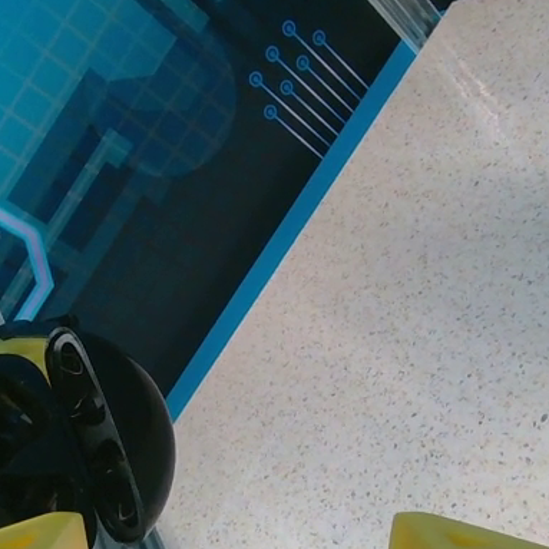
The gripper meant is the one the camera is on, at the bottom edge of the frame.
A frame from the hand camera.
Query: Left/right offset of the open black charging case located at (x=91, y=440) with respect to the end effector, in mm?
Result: 33 mm left
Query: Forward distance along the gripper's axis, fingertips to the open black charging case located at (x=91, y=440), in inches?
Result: 1.4 in
